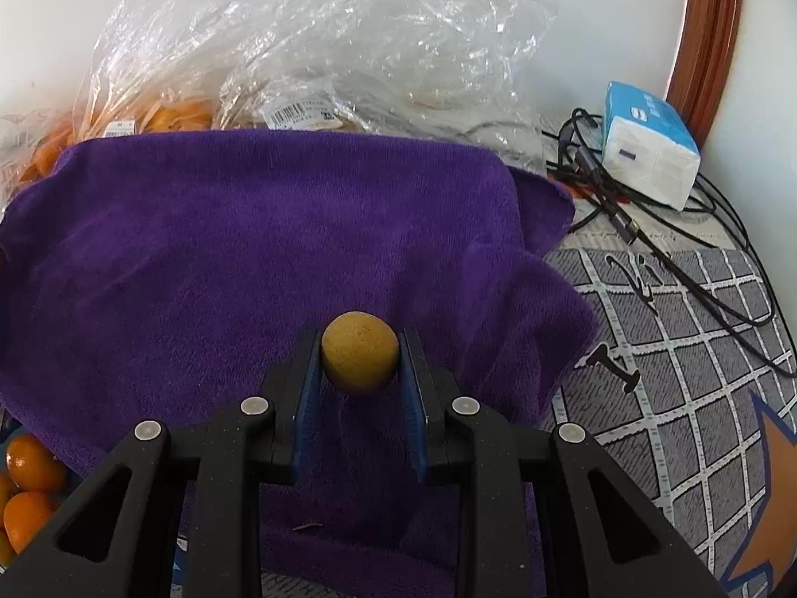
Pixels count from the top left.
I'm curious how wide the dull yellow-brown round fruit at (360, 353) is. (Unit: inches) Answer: about 0.9 in
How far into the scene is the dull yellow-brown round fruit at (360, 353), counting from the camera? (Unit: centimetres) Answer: about 10.2 cm
